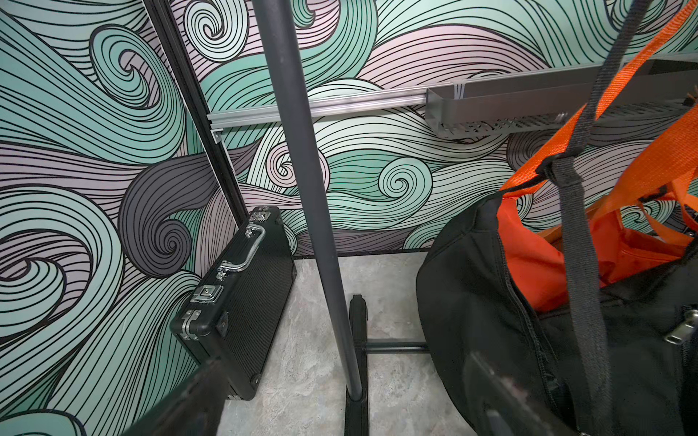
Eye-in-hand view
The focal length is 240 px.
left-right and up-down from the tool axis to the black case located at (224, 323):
left: 17.3 cm and down: 19.2 cm
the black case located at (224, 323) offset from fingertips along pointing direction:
19.1 cm
